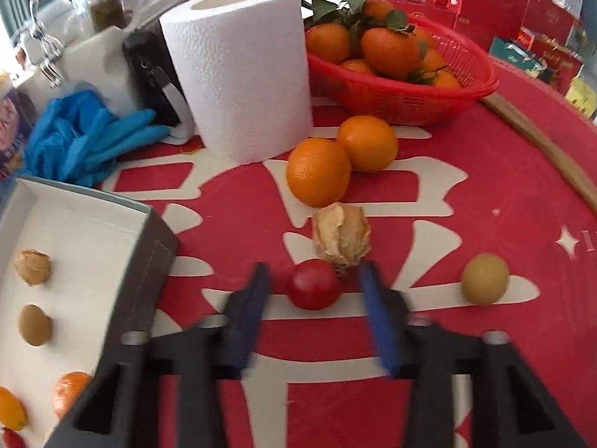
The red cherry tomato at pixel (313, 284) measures 2.4 centimetres across.
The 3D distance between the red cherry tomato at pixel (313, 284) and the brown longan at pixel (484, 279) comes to 7.7 centimetres.
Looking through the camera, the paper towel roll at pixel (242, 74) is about 12.0 centimetres away.
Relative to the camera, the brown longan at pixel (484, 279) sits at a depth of 10.1 centimetres.
